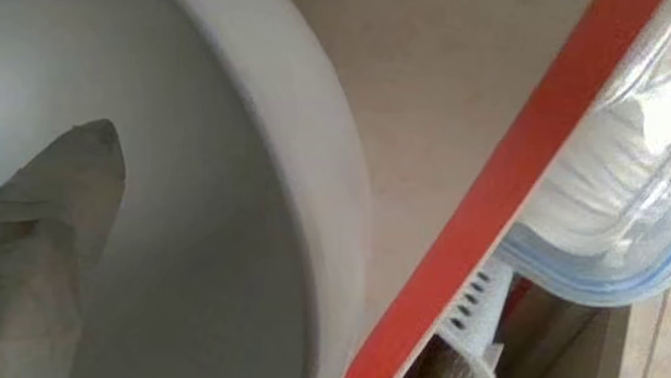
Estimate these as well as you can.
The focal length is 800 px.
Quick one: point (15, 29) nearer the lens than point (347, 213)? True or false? false
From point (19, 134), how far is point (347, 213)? ~8.1 centimetres
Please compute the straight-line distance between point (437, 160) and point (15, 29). ~8.2 centimetres
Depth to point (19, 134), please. ~15.9 centimetres
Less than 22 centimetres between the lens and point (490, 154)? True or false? true
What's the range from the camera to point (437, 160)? ~15.4 centimetres
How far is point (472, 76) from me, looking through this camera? ~14.5 centimetres
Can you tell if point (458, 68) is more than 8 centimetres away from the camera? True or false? true
